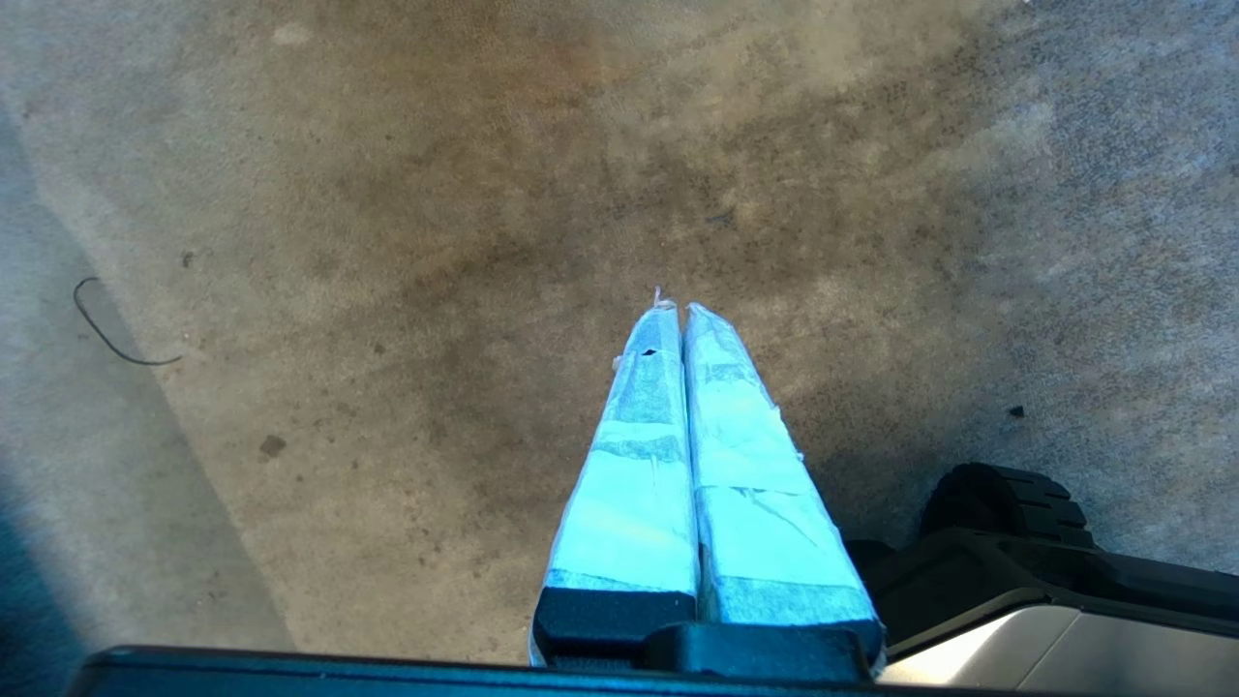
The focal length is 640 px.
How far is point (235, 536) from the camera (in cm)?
58.5
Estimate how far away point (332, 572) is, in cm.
59.2
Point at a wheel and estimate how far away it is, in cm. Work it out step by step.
Position in the image: (991, 500)
Edge pixels: (930, 498), (1079, 508)
Size in the image = sqrt((1079 - 930)^2 + (508 - 498)^2) = 149 px
True size ≈ 11.7 cm
Depth = focal length * true size / size in the image = 640 * 11.7 / 149 = 50.3 cm
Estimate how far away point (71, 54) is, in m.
0.488
